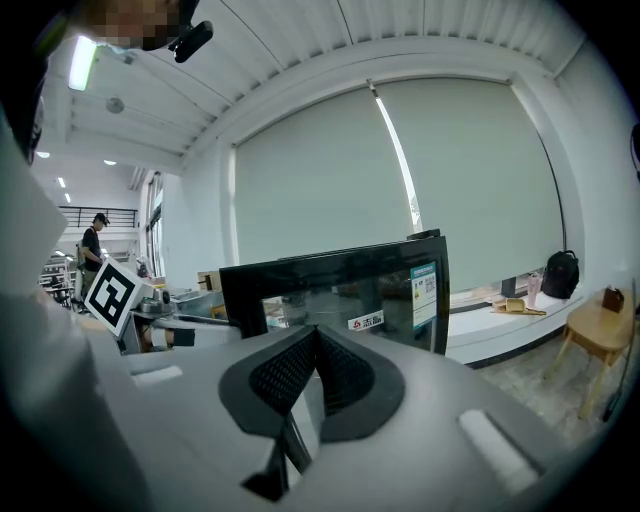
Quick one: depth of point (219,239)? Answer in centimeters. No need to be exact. Depth: 134cm.
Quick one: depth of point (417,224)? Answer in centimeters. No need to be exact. Depth: 91cm.
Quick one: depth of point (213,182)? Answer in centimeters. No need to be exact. Depth: 136cm.
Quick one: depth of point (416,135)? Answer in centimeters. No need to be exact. Depth: 83cm.
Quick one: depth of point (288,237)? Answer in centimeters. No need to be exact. Depth: 126cm.
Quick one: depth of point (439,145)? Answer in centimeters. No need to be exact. Depth: 78cm.
